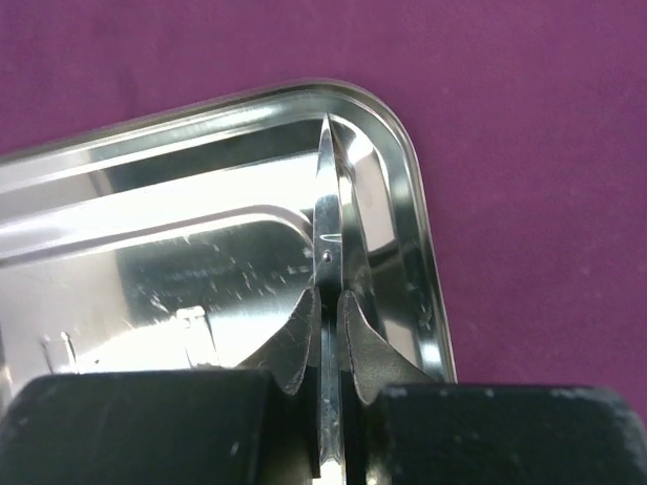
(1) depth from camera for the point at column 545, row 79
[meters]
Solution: 0.128
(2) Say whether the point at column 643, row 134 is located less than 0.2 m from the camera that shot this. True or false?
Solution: true
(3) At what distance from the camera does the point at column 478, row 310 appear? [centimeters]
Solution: 14.4
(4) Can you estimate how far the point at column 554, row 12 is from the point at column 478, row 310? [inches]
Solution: 3.9
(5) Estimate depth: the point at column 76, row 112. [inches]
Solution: 5.8
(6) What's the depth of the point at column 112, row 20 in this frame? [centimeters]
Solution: 14.0
